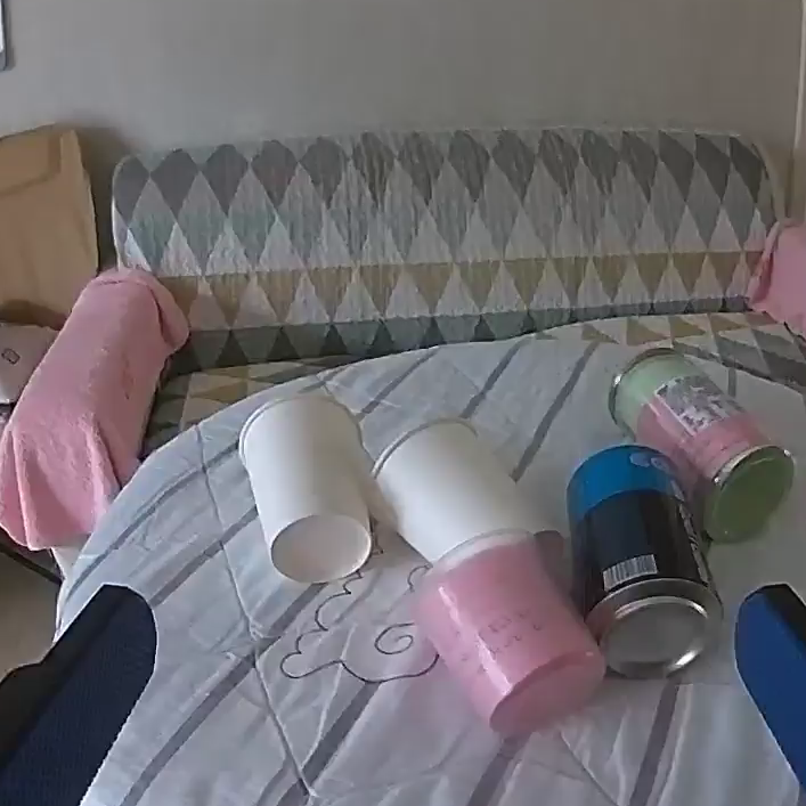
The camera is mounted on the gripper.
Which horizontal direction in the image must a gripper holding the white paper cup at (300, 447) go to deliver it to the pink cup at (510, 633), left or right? right
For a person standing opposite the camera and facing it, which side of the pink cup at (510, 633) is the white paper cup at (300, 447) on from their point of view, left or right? right
